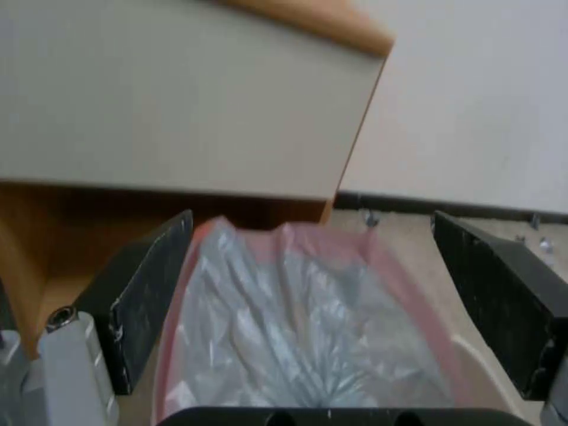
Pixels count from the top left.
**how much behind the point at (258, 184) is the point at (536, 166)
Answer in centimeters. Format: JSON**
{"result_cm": 78.5}

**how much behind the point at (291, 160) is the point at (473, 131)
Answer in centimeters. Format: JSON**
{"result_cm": 59.0}

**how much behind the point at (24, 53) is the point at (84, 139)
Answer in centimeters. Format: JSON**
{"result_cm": 4.3}

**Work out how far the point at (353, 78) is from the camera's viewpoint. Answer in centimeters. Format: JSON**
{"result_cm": 30.5}

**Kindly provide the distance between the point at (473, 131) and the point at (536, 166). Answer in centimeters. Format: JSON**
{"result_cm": 43.1}

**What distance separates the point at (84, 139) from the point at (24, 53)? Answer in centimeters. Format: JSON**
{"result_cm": 6.0}

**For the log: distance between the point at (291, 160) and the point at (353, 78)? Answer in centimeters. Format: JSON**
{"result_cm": 9.4}

